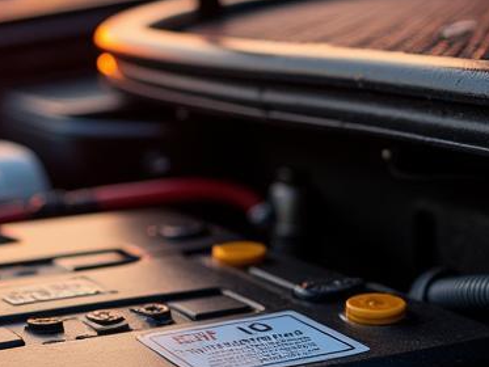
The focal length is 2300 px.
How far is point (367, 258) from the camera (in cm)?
96.2
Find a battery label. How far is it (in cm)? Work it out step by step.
Location: (249, 345)
Edge pixels: (147, 347), (365, 345)
Size in the image = √((365 - 147)² + (347 - 345)²) = 218 px
Physical size ≈ 7.5 cm
Depth = focal length × physical size / size in the image = 2300 × 7.5 / 218 = 79.1 cm
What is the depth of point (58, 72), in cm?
131.4
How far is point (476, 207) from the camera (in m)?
0.898
